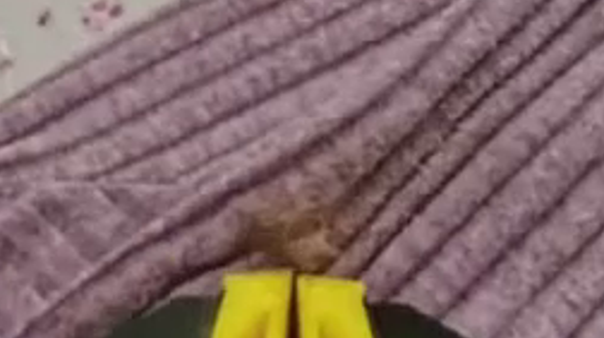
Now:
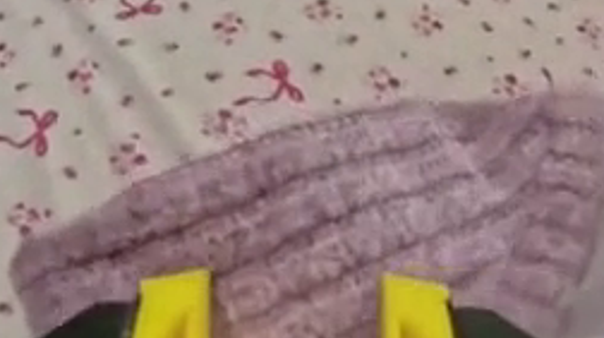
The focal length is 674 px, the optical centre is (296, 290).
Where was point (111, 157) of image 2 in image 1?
out of view
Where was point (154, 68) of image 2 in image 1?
out of view
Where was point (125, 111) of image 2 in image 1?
out of view
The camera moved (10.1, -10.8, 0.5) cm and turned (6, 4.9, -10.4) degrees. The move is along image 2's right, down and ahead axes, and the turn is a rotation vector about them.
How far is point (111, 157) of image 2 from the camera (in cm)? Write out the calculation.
In image 1: out of view, so can't triangulate
Depth by eye ≈ 25.1 cm
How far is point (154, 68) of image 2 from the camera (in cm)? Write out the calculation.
In image 1: out of view, so can't triangulate
Depth by eye ≈ 27.0 cm
